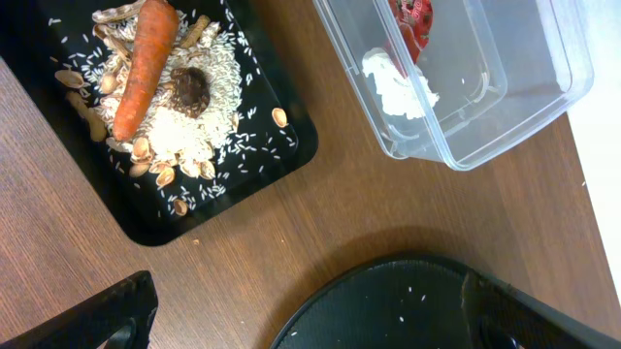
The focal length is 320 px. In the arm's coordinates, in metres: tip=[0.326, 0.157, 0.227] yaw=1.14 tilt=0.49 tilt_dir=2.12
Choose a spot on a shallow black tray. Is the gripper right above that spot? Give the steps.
Shallow black tray: at (137, 204)
Spot straight below the gripper: (246, 197)
Gap right in the image ≈ -0.100 m
Gap up in the image ≈ -0.006 m
Image right, in the arm's axes = (cos(yaw), sin(yaw)) = (cos(1.14), sin(1.14)) = (0.418, 0.909)
Image up, in the arm's axes = (-sin(yaw), cos(yaw)) = (-0.909, 0.418)
Move = gap right · image right + gap up · image up = -0.100 · (0.418, 0.909) + (-0.006) · (-0.909, 0.418) = (-0.036, -0.093) m
New position = tip + move = (0.326, 0.157) + (-0.036, -0.093) = (0.290, 0.064) m
Distance to move = √((-0.036)² + (-0.093)²) = 0.100 m
Lined up (within 0.02 m)? 0.100 ≥ 0.02, so no
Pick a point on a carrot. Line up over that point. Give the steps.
Carrot: at (158, 19)
Spot straight below the gripper: (246, 197)
Gap right in the image ≈ -0.074 m
Gap up in the image ≈ 0.151 m
Image right, in the arm's axes = (cos(yaw), sin(yaw)) = (cos(1.14), sin(1.14)) = (0.418, 0.909)
Image up, in the arm's axes = (-sin(yaw), cos(yaw)) = (-0.909, 0.418)
Move = gap right · image right + gap up · image up = -0.074 · (0.418, 0.909) + 0.151 · (-0.909, 0.418) = (-0.168, -0.004) m
New position = tip + move = (0.326, 0.157) + (-0.168, -0.004) = (0.158, 0.153) m
Distance to move = √((-0.168)² + (-0.004)²) = 0.168 m
Lined up to begin with (within 0.02 m)? 0.168 ≥ 0.02, so no
